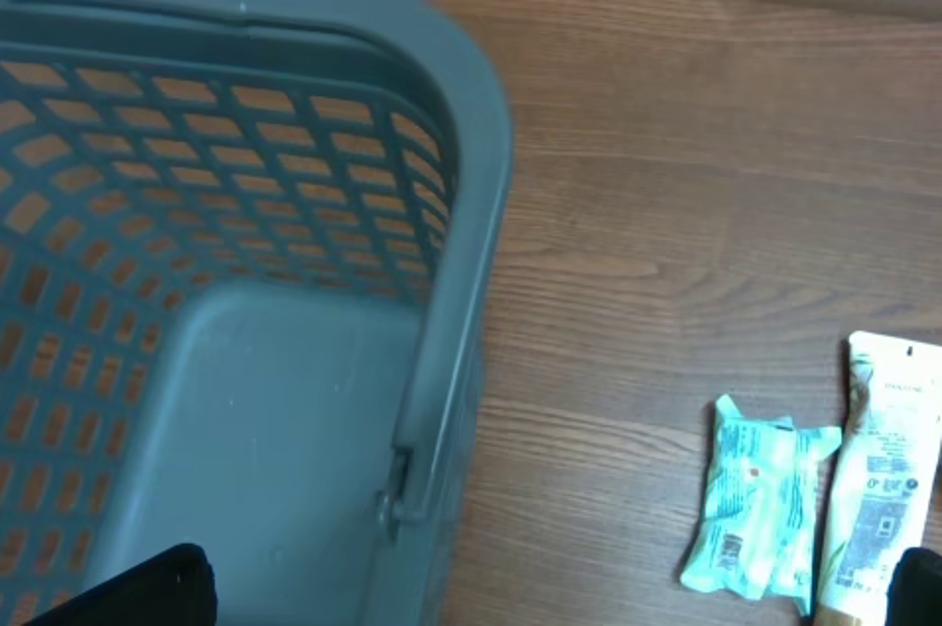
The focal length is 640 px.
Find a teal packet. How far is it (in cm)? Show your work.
Location: (757, 532)
Opposite edges: (745, 597), (781, 419)
Apparent size = √((781 − 745)² + (597 − 419)²) = 182 px
Real size ≈ 11.4 cm
Distance from the camera = focal length × real size / apparent size = 640 × 11.4 / 182 = 40.1 cm
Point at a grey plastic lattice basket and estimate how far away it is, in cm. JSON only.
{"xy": [209, 170], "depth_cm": 32.1}
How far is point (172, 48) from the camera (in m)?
0.241
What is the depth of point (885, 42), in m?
0.524
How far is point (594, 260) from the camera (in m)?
0.487
